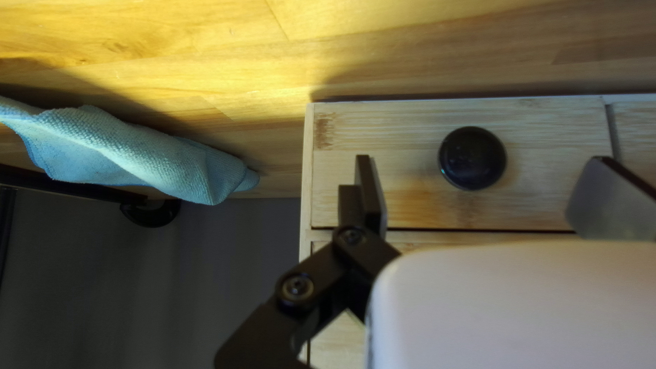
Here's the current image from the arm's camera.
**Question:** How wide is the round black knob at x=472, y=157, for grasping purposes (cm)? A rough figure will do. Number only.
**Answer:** 3

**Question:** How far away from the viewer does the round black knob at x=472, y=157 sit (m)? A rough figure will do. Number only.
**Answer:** 0.18

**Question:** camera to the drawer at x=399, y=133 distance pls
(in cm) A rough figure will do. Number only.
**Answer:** 20

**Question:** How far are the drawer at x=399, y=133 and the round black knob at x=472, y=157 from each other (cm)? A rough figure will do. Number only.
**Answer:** 4

